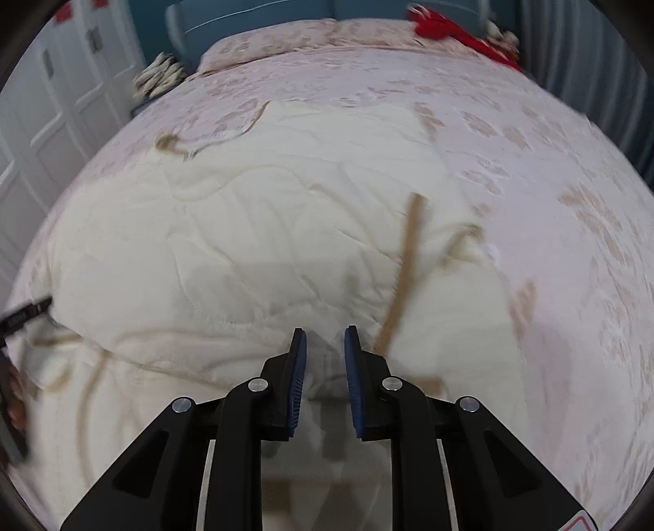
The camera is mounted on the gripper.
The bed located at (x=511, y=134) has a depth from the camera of 263mm.
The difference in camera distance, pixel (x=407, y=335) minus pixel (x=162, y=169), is -151mm.
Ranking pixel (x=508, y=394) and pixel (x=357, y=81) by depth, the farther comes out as pixel (x=357, y=81).
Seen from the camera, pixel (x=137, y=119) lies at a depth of 593mm.
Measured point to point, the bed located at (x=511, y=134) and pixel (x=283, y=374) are 419mm apart.
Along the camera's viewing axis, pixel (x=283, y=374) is 84mm out.
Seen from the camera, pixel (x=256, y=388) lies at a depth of 73mm.
